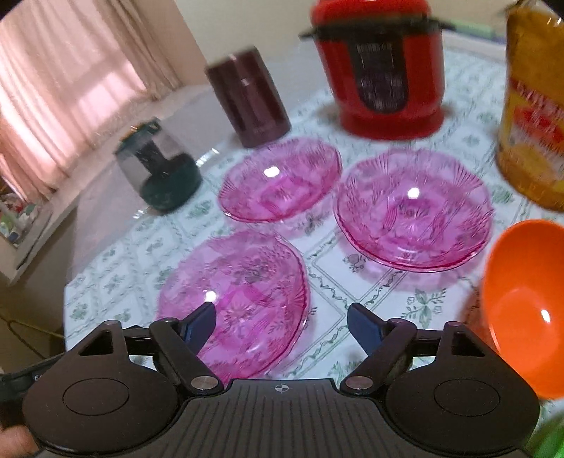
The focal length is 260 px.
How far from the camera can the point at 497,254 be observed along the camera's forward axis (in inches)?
6.02

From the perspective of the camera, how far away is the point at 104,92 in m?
1.252

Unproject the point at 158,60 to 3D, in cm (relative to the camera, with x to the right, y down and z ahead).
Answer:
(-80.9, -120.7, 128.4)

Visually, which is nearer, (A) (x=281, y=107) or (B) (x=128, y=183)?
(A) (x=281, y=107)

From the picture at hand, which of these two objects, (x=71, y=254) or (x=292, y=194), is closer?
(x=292, y=194)

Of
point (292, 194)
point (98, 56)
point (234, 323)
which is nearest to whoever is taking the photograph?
point (234, 323)

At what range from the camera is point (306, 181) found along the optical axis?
38.9 cm

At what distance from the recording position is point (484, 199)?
0.225 meters

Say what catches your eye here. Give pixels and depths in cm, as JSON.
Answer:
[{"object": "table", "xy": [370, 282], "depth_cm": 25.6}]

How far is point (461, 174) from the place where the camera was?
0.850ft

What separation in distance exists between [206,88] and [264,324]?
1225 mm

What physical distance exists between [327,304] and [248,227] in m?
0.165

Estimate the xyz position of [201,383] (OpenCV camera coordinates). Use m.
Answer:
(-0.020, 0.035, 0.056)

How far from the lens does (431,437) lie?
35 millimetres

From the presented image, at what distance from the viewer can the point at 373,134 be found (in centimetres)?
39.4

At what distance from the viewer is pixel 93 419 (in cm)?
3.5

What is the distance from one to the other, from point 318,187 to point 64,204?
125.6cm

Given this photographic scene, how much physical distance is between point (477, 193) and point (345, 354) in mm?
231
